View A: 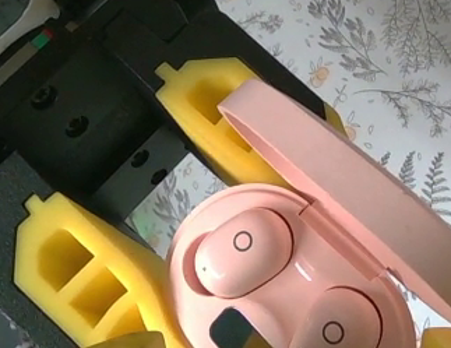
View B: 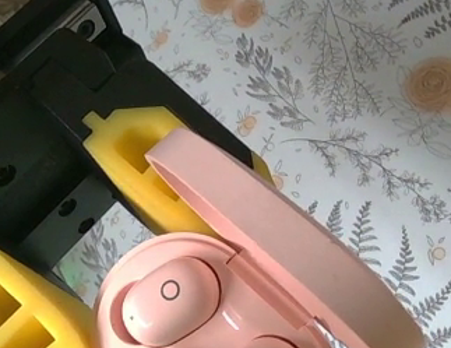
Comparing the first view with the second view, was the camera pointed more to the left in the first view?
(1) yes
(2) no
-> 1
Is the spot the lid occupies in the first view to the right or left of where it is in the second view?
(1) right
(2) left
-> 1
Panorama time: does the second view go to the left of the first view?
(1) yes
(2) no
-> 2
